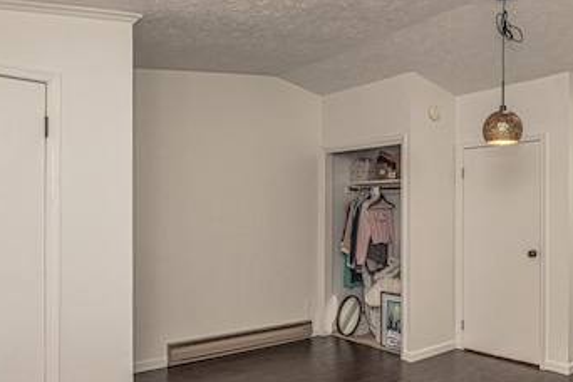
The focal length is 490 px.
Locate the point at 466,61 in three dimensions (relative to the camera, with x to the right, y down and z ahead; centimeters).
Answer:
(154, -109, 416)

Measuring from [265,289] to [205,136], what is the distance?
165cm

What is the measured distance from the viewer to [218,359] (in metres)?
4.64

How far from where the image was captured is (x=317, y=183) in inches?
218

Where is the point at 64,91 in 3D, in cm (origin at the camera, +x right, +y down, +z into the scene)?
(-123, -54, 294)

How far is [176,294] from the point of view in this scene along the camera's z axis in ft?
15.0

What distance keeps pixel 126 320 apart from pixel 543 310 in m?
3.42

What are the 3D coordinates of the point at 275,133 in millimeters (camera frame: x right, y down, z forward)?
(-95, -588, 5260)

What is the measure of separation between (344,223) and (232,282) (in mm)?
1529

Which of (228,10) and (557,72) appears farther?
(557,72)

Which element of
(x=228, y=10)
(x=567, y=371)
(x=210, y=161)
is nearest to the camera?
(x=228, y=10)

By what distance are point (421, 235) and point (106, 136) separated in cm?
286

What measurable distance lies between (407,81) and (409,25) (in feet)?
3.17

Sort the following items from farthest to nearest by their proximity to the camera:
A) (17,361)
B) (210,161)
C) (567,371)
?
(210,161), (567,371), (17,361)

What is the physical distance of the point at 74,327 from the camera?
2867mm

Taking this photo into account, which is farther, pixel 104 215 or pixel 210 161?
pixel 210 161

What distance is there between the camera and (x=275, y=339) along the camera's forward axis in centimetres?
508

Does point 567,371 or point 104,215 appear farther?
point 567,371

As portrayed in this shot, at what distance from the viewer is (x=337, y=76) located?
4921 millimetres

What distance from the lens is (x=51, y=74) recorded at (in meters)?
2.91

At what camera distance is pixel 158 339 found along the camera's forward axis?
443 centimetres

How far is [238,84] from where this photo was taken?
505 centimetres

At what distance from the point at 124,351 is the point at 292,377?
1.58 m
